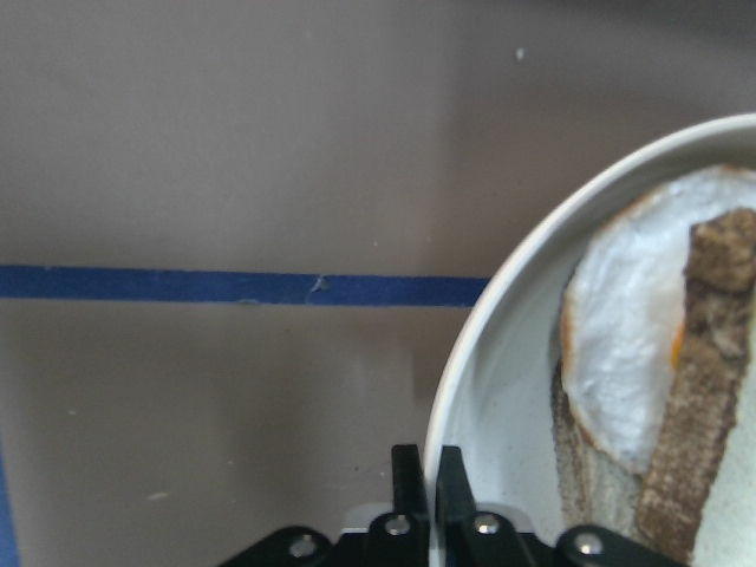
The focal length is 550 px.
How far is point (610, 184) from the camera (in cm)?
17.7
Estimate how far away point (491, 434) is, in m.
0.192
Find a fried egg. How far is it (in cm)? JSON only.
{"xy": [623, 310], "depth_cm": 18.1}
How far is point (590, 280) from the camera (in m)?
0.179
